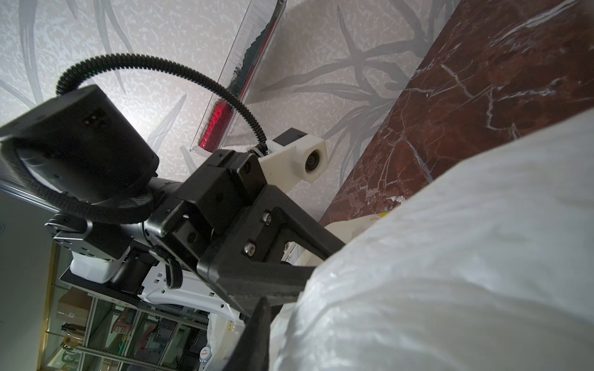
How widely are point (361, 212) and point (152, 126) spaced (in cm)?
57.9

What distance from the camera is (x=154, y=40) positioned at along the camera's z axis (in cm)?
49.3

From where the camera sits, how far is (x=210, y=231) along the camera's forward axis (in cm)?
12.1

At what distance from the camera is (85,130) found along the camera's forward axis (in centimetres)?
11.5

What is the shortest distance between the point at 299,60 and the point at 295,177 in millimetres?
444

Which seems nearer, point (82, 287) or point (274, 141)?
point (274, 141)

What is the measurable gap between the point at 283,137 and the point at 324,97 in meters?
0.43

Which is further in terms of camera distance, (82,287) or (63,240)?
(82,287)

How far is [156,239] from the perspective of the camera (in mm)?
103

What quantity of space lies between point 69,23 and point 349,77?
2.184 ft

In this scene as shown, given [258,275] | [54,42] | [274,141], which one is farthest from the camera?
[54,42]

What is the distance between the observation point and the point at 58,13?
46.5cm

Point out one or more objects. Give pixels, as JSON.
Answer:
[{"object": "bag", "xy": [449, 257]}]

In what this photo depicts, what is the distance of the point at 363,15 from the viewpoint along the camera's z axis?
0.49 m

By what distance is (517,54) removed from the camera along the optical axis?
0.28 m

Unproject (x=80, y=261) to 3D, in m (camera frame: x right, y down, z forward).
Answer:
(-0.266, 0.088, 0.264)

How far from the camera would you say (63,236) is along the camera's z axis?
0.556 feet

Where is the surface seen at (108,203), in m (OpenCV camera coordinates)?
(-0.117, 0.010, 0.134)
